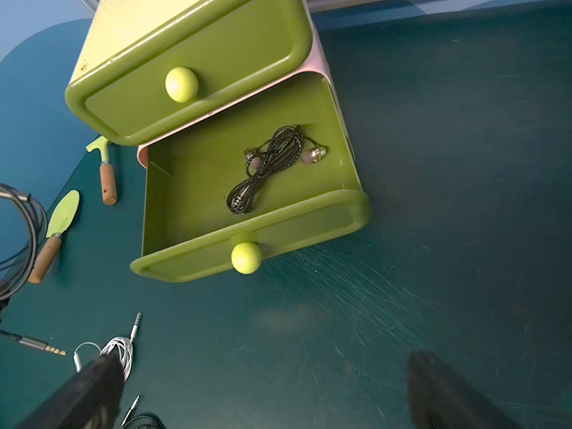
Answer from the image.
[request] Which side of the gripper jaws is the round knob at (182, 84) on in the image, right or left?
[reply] left
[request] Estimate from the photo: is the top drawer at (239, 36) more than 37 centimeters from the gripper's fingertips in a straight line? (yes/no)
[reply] no
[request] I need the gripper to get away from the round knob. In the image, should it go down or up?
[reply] down
